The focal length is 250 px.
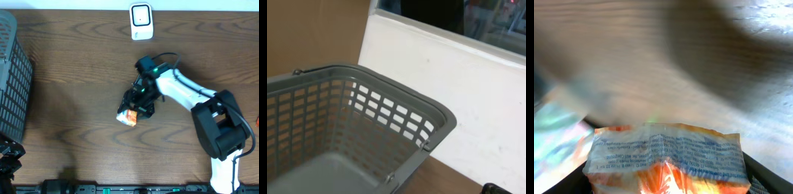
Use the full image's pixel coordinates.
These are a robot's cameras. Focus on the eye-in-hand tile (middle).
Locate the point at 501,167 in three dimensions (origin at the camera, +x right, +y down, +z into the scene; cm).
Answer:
(29.1, 20.1, 73.1)

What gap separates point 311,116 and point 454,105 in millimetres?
422

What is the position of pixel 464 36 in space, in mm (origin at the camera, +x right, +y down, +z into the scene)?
(186, -167, 729)

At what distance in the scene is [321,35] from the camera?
26.37 inches

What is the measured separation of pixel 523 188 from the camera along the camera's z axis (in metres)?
0.716

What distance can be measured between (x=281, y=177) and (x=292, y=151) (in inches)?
2.53

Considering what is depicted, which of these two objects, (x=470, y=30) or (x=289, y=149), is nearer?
(x=289, y=149)

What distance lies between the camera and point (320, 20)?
2.115 feet

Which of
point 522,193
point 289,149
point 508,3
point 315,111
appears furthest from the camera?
point 522,193

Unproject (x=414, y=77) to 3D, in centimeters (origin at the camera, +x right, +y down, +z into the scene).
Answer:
(5.4, -6.0, 80.0)

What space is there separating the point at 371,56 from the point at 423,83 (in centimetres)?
20.8

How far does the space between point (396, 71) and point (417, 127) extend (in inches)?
12.47

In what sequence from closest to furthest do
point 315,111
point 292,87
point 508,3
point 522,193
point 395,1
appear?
1. point 292,87
2. point 315,111
3. point 508,3
4. point 522,193
5. point 395,1

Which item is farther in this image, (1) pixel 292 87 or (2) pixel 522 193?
(2) pixel 522 193

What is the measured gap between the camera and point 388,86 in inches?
21.61

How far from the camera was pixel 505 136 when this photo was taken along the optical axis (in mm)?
708

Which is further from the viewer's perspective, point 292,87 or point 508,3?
point 508,3

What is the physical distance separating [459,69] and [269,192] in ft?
1.901

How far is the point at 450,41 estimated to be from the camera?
72.6 centimetres

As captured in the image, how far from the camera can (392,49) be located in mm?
815

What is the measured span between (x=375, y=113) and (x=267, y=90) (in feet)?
0.811

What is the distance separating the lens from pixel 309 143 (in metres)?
0.562

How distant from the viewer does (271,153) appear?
0.463 meters
